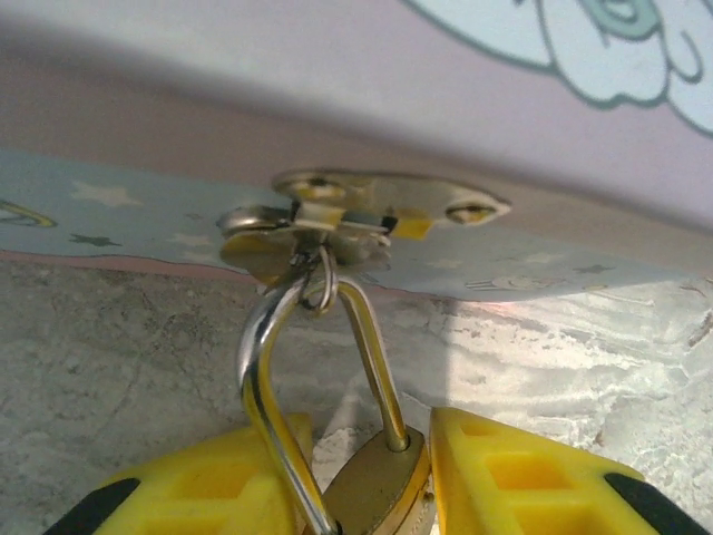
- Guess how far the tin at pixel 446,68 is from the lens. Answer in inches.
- Around 1.2 inches.
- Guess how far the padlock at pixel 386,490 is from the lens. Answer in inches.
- Around 3.2 inches.
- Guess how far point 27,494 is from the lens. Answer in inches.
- Around 2.9 inches.
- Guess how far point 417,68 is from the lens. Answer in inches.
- Around 1.2 inches.
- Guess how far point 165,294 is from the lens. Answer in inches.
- Around 3.4 inches.
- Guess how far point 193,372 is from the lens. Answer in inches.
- Around 3.4 inches.
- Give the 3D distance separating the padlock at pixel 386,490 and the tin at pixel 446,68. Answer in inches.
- Around 2.9 inches.
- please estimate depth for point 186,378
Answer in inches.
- Around 3.4 inches.
